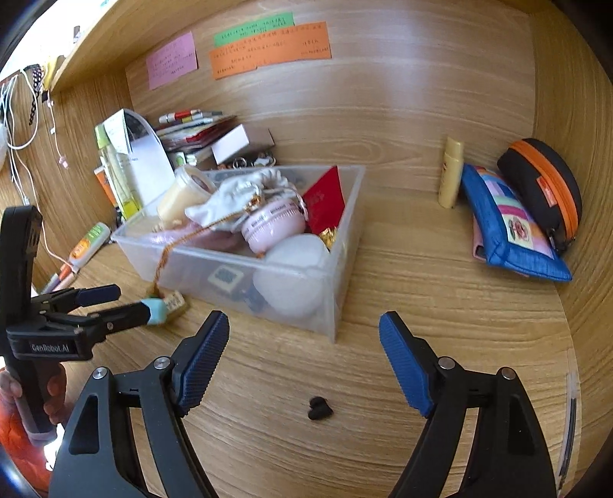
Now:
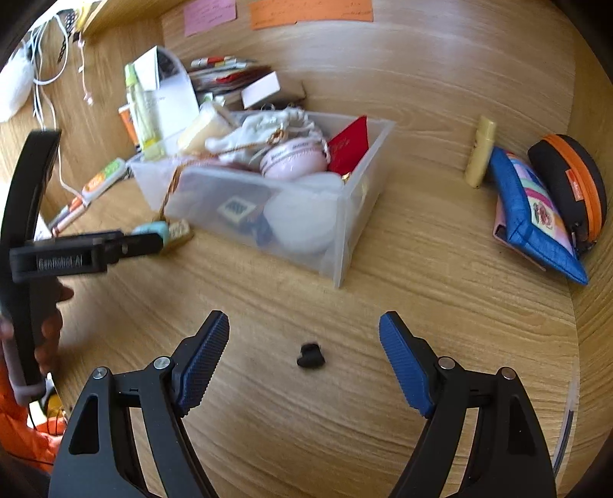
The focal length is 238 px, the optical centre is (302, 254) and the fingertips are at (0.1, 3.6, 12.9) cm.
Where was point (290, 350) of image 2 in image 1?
[299, 405]
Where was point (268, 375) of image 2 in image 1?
[284, 430]
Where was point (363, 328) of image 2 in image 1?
[361, 375]
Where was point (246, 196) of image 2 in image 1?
[234, 265]
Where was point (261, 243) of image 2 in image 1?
[255, 309]
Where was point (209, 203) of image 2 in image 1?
[199, 273]
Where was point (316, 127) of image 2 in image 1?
[289, 183]
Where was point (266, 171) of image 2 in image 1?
[248, 237]
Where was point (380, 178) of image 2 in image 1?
[358, 224]
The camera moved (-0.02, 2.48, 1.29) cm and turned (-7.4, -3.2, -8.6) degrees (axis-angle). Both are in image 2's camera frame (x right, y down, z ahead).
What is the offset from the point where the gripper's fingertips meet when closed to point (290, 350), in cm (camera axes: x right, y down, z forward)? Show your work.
Same point in image 1: (299, 405)
Lens distortion: too large to triangulate
Depth: about 13.8 cm
Right of the camera: about -0.8 cm
Down from the camera: about 5.9 cm
From the fingertips = (right, down, depth) - fingertips = (-0.8, 5.9, 13.8) - (0.1, 3.6, 12.9) = (-0.9, 2.3, 0.9) cm
Between the fingers? no
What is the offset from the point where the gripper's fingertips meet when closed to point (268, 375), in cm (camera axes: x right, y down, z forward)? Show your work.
Same point in image 1: (284, 430)
Lens distortion: too large to triangulate
Depth: about 12.8 cm
Right of the camera: about -2.1 cm
Down from the camera: about 7.2 cm
From the fingertips = (right, down, depth) - fingertips = (-2.1, 7.2, 12.8) - (0.1, 3.6, 12.9) = (-2.2, 3.6, -0.1) cm
Between the fingers? no
